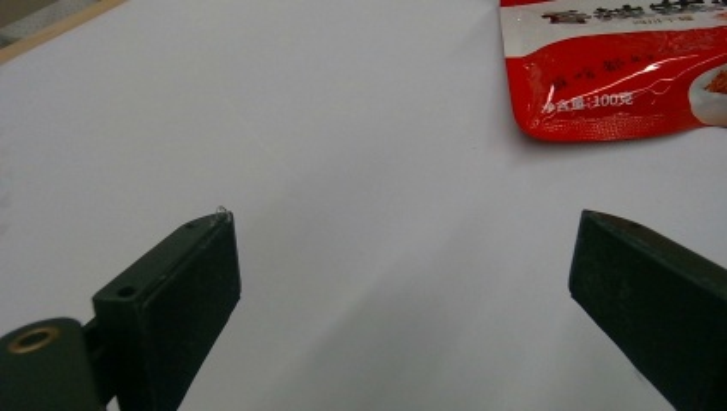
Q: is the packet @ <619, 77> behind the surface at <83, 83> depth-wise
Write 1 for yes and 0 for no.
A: 0
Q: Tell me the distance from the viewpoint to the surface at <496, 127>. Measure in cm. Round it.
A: The image puts the surface at <496, 127> at a depth of 19 centimetres.
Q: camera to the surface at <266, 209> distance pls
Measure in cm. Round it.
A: The surface at <266, 209> lies at roughly 18 centimetres from the camera.
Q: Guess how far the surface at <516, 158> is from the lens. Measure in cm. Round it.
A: Measured from the camera, the surface at <516, 158> is 17 centimetres away.
